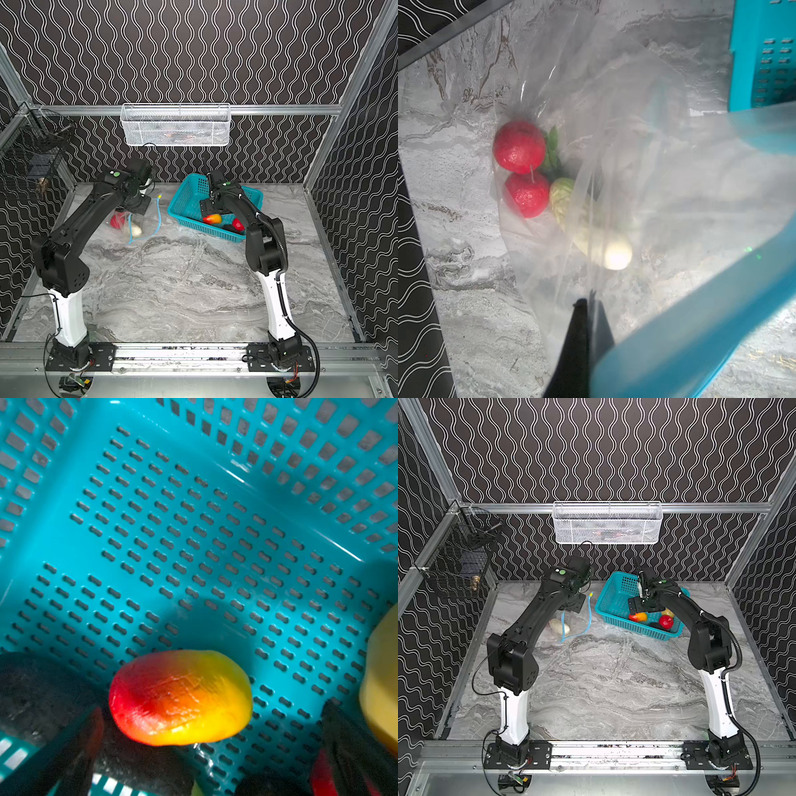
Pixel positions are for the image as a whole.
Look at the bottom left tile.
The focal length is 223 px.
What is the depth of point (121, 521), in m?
0.150
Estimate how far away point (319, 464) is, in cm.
11.2
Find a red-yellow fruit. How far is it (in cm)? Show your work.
Location: (180, 697)
Opposite edges: (108, 703), (251, 691)
Apparent size = sqrt((251 - 108)^2 + (703 - 691)^2) = 144 px
True size ≈ 7.7 cm
Distance = focal length * true size / apparent size = 223 * 7.7 / 144 = 11.9 cm
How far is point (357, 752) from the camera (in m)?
0.075
